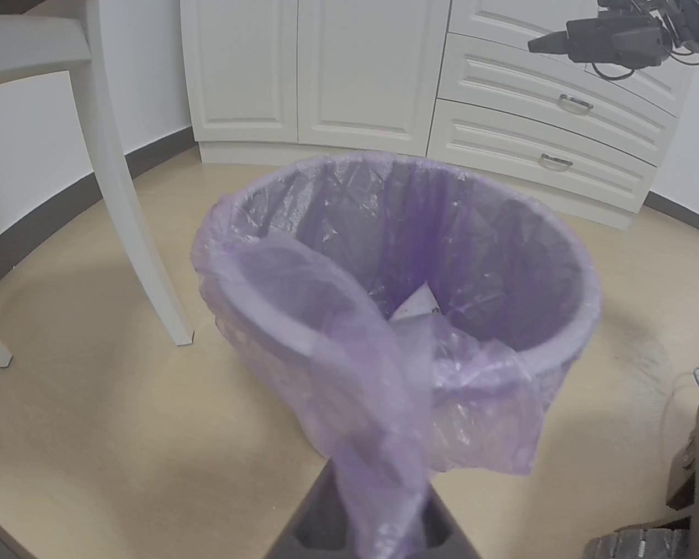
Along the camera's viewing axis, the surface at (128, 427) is 0.268 meters out.
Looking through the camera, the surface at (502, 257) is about 0.220 meters away.
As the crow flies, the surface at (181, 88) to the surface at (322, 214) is 1.250 meters.
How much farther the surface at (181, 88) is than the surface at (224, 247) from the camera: 0.857 meters.
